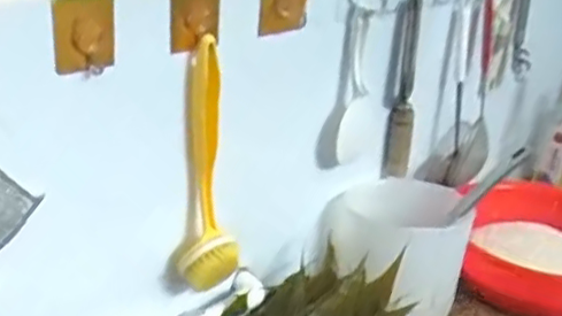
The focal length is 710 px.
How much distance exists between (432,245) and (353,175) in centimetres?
14.0

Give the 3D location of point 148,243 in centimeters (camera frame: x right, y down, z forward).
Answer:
(-15.6, 10.0, 83.7)

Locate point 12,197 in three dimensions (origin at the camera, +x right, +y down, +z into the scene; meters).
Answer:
(-0.221, 0.032, 0.581)

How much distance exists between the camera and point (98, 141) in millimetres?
784

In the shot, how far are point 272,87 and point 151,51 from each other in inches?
11.46

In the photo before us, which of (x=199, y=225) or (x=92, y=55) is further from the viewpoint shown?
(x=199, y=225)

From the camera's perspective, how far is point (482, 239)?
3.651 feet

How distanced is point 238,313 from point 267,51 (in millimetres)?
337

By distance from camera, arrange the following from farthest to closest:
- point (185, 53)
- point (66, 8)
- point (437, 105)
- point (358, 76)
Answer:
1. point (437, 105)
2. point (358, 76)
3. point (185, 53)
4. point (66, 8)

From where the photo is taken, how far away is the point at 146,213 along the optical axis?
2.671 feet

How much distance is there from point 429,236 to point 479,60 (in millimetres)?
378

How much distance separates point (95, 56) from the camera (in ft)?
1.98

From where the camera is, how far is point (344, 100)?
2.951ft

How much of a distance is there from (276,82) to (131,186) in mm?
256

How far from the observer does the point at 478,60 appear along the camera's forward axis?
3.760ft

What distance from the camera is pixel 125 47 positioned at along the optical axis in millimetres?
704

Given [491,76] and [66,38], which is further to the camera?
[491,76]

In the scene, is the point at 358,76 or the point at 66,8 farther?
the point at 358,76

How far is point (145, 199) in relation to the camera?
0.80 meters

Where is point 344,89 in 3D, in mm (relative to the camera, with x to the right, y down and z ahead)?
(80, -88, 902)

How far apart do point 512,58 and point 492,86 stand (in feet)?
0.39

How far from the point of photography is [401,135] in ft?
3.19

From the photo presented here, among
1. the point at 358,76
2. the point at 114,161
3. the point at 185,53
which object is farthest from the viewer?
the point at 358,76
